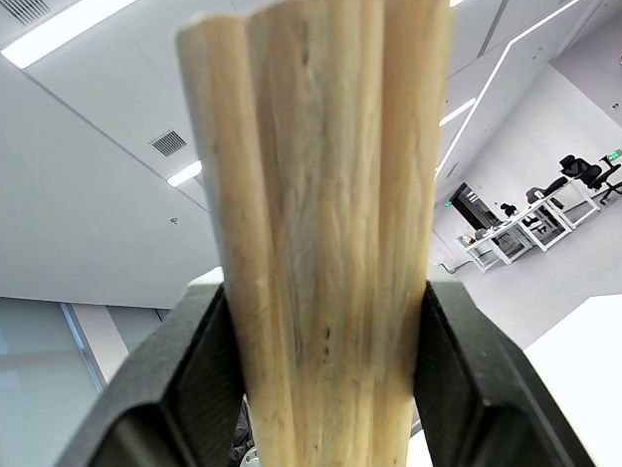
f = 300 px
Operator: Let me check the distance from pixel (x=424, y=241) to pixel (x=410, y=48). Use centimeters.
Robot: 3.9
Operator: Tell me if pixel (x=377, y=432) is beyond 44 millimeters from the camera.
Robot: yes
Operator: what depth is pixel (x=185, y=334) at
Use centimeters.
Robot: 6.1
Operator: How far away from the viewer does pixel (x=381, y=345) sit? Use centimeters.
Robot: 7.2
